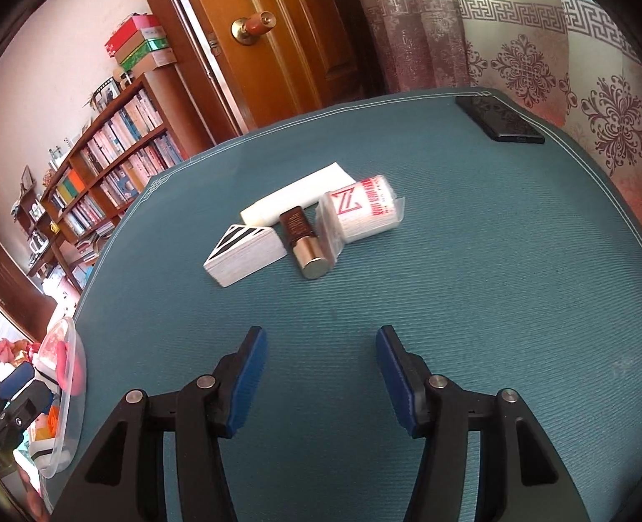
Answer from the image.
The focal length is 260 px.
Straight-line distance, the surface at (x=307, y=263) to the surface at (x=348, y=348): 2.3 inches.
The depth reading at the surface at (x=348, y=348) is 5.3 inches.
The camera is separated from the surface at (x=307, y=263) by 6.3 inches.
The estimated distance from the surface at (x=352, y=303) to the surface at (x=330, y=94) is 26.4 inches.
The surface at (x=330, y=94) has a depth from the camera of 23.9 inches.
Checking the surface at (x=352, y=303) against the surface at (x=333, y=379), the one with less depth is the surface at (x=333, y=379).
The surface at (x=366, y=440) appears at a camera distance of 3.9 inches.
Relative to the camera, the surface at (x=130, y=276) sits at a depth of 10.2 inches.
